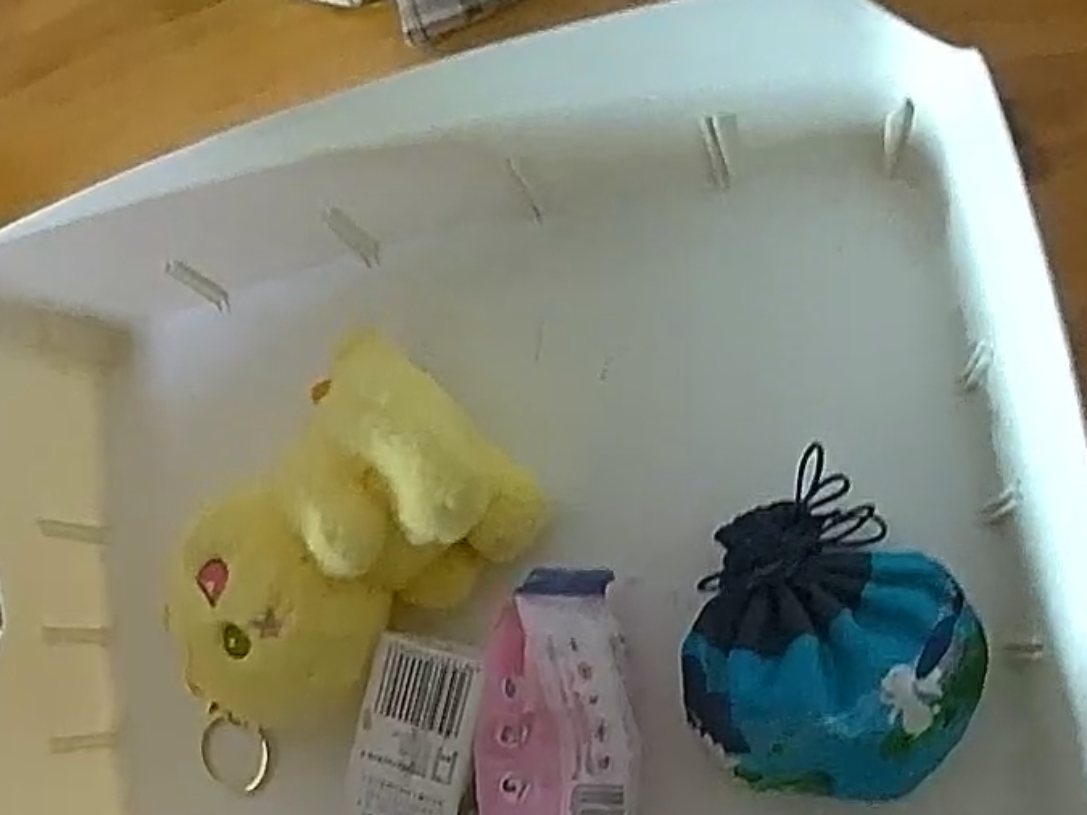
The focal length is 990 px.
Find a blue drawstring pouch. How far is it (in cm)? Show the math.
Pixel: (834, 672)
Edge pixels: (722, 761), (920, 552)
Apparent size = √((920 - 722)² + (761 - 552)²) = 288 px
Actual size ≈ 6.8 cm
Distance = focal length · actual size / apparent size = 990 · 6.8 / 288 = 23.4 cm
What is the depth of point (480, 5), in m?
0.309
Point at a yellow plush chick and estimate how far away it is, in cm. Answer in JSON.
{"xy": [327, 543], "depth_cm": 25.4}
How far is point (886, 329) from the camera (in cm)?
25.5
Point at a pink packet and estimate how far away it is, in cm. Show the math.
Pixel: (561, 736)
Edge pixels: (474, 744), (636, 744)
Apparent size = 636 - 474 = 162 px
Actual size ≈ 4.1 cm
Distance = focal length · actual size / apparent size = 990 · 4.1 / 162 = 25.1 cm
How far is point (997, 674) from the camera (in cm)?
23.4
